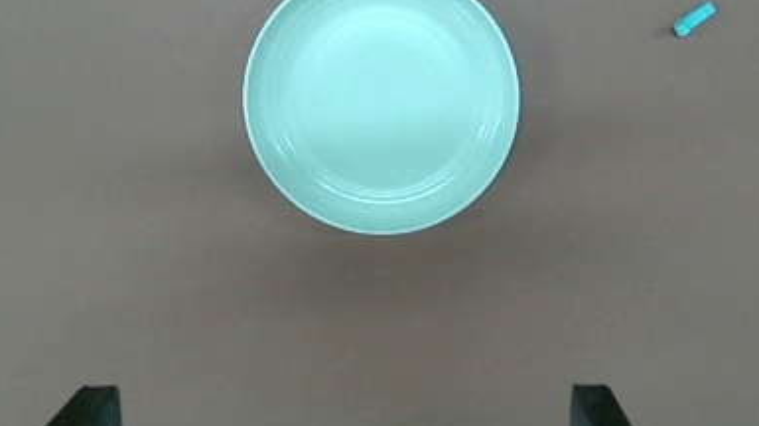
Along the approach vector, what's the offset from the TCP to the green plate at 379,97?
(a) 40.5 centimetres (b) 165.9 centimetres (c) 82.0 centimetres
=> (a)
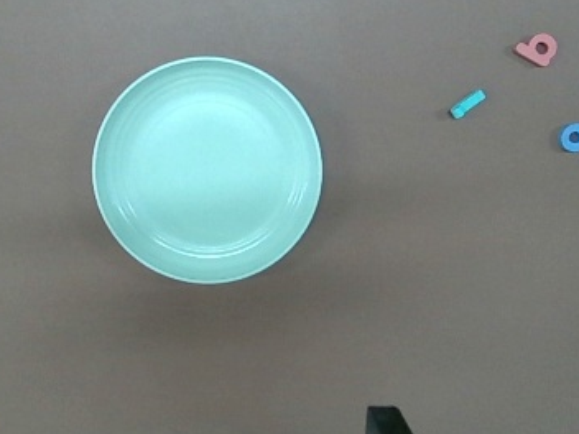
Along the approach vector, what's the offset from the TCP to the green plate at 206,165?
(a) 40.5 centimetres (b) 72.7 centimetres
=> (a)
